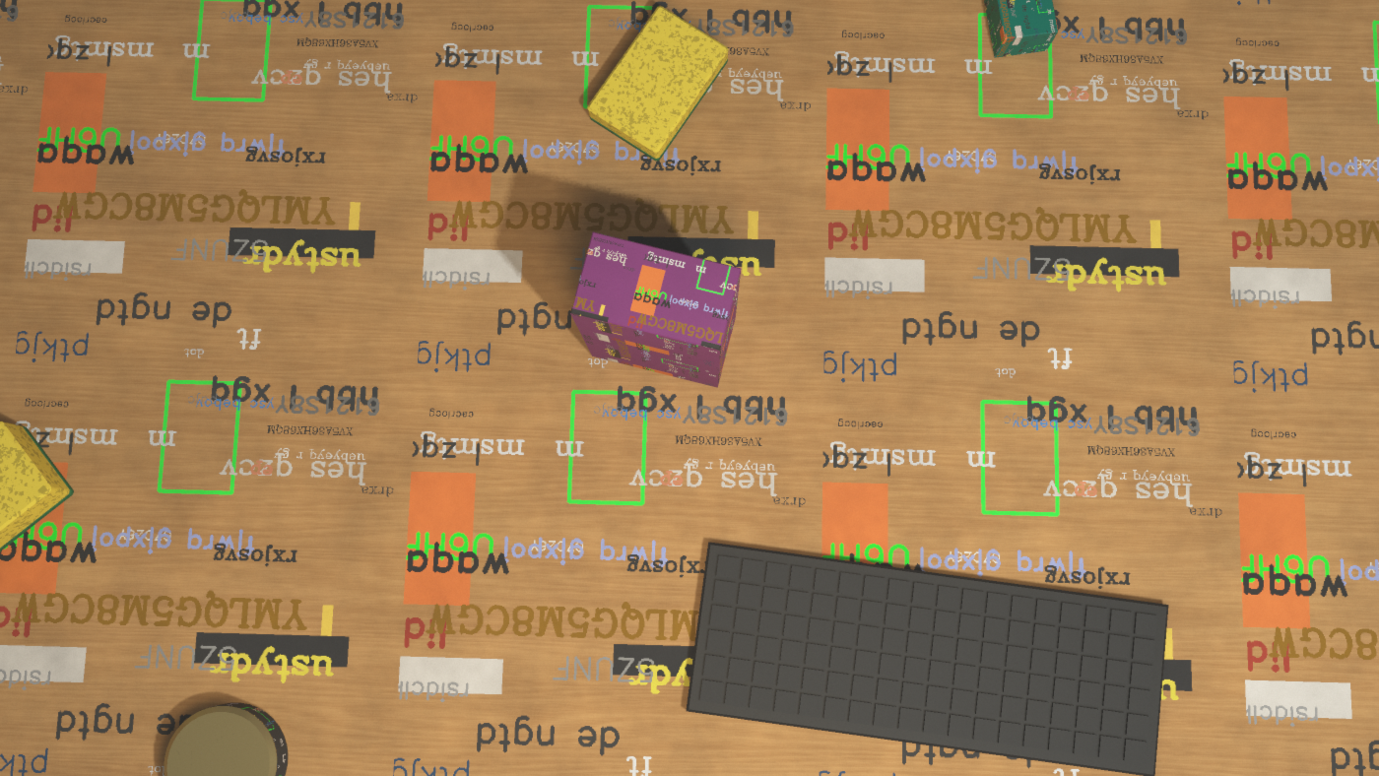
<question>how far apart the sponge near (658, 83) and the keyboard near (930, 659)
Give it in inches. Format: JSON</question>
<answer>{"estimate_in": 19.9}</answer>
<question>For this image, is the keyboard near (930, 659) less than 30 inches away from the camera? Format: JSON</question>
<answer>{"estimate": false}</answer>
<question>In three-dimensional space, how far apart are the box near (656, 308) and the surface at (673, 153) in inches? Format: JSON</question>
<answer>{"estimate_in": 9.4}</answer>
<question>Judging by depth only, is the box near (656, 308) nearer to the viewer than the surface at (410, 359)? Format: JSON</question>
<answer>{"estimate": true}</answer>
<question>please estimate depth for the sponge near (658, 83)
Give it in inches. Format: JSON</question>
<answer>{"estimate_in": 41.1}</answer>
